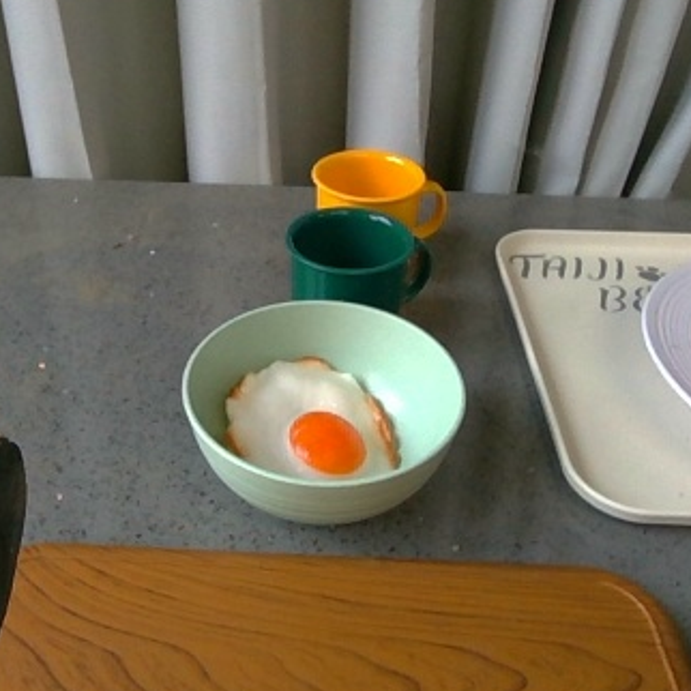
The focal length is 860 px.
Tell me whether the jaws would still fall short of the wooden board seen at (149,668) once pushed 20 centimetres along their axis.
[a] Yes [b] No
b
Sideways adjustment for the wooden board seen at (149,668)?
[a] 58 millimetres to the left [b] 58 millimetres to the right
a
